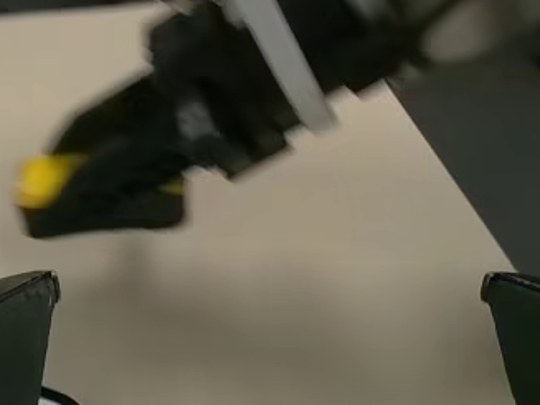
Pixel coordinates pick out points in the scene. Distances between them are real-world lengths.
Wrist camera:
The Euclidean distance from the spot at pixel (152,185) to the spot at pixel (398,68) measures 3.7 inches.
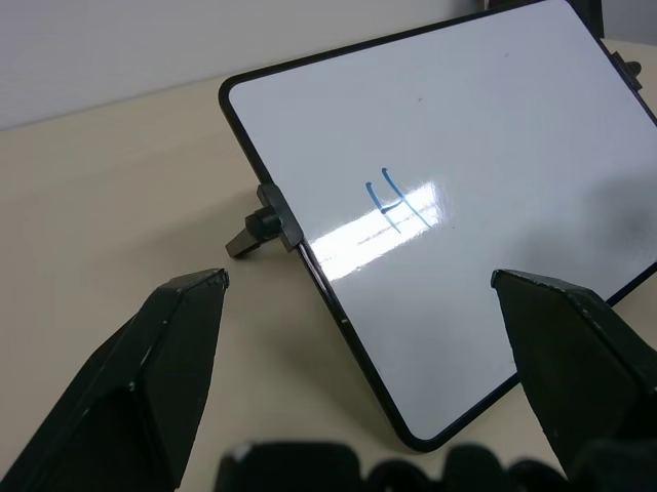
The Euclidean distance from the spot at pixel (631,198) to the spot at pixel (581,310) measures 9.5 inches.
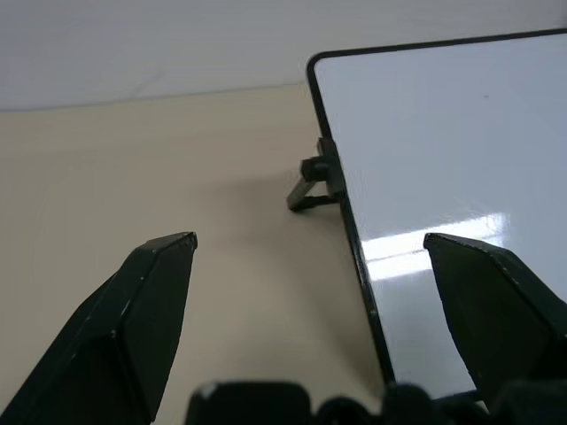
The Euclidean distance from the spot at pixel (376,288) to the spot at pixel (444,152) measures 3.4 inches.
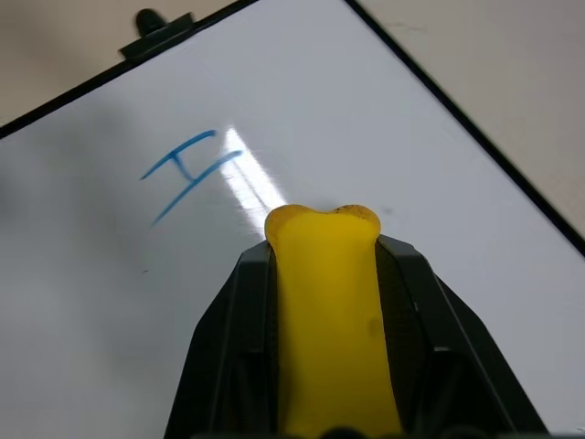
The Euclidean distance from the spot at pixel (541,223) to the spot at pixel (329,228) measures 3.2 inches.
